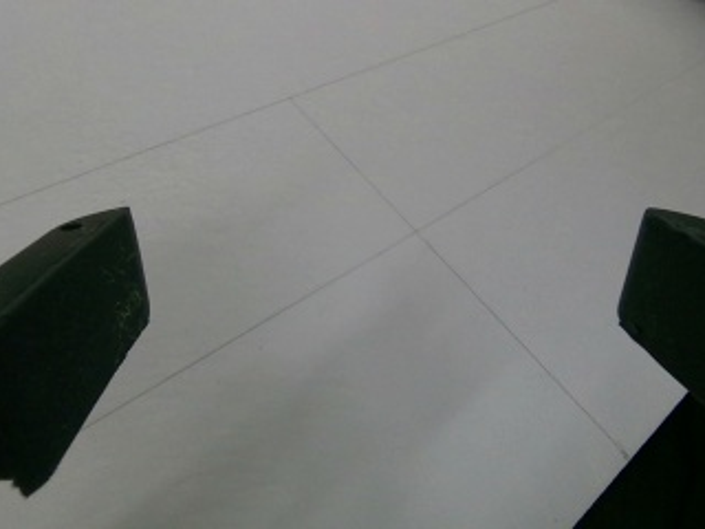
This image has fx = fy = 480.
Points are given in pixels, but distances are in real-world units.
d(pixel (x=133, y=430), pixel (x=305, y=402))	5 cm
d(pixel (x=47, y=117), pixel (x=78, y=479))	15 cm
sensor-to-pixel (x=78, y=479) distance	13 cm
